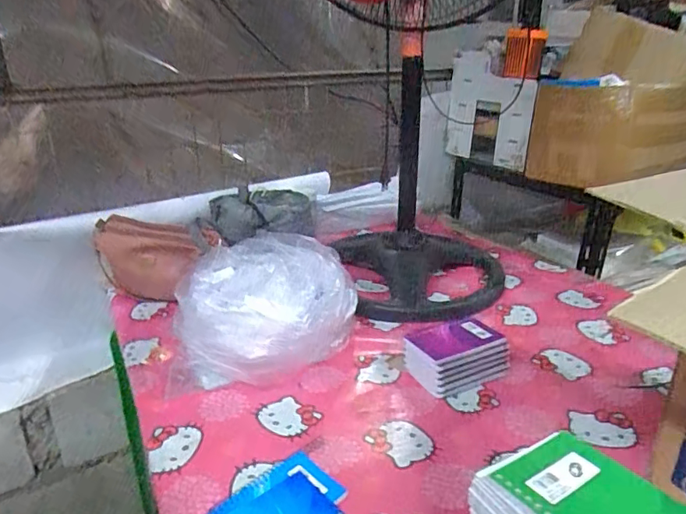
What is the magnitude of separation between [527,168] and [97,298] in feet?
3.304

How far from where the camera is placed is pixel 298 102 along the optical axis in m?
1.277

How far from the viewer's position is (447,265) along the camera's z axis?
1.107 metres

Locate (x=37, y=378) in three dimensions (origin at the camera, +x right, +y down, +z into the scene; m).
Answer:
(-0.613, 0.243, 1.042)

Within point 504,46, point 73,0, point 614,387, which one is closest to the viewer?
point 614,387

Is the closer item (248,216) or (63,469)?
(248,216)

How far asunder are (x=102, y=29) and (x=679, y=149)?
144.3 centimetres

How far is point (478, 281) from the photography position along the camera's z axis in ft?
3.562

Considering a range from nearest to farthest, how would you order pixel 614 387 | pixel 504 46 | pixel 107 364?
pixel 614 387, pixel 107 364, pixel 504 46

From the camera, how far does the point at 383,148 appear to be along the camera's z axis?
132.3 centimetres

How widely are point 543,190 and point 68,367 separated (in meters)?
1.158

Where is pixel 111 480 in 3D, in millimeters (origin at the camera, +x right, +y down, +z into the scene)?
(-521, 503, 1171)

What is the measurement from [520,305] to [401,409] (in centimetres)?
39.6

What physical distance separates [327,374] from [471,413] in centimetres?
22.0

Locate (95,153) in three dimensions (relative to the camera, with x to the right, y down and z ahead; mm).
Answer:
(-540, -227, 1133)

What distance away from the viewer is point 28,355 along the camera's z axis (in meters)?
1.027

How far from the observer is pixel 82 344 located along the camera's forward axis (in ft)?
3.468

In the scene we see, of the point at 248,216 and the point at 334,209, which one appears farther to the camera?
the point at 334,209

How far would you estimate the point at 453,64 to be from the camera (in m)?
1.377

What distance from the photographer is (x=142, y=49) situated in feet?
4.460

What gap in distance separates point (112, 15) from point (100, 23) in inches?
1.48

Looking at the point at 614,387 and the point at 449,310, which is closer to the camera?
the point at 614,387

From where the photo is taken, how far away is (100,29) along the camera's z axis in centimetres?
136.0
